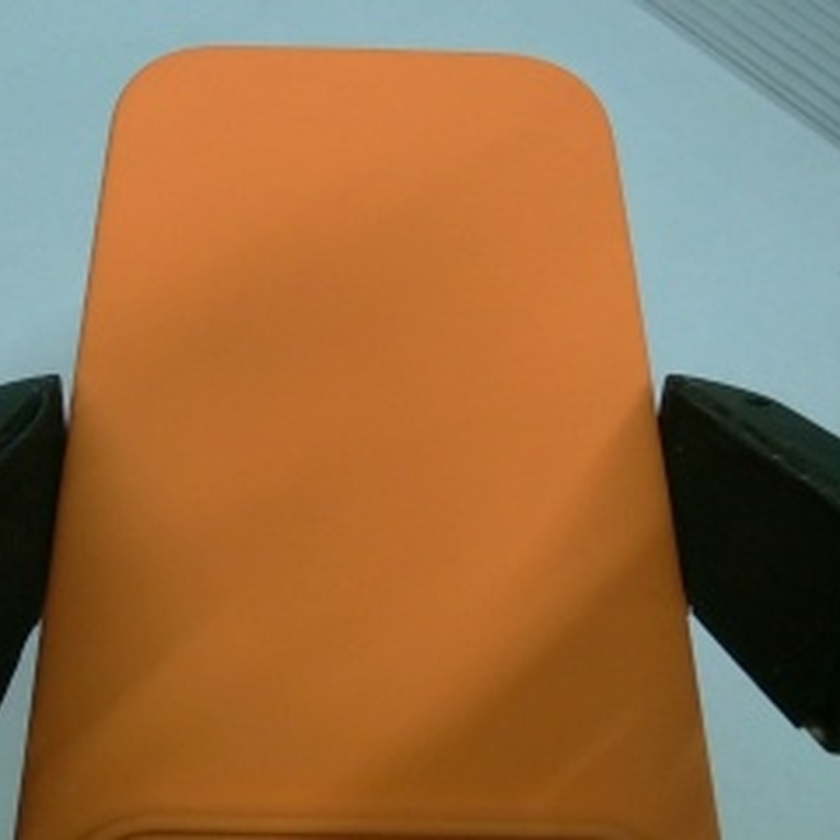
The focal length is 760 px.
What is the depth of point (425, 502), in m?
0.083
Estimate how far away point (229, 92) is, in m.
0.102
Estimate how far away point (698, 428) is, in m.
0.084
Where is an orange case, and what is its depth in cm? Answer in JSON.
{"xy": [365, 649], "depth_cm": 7.8}
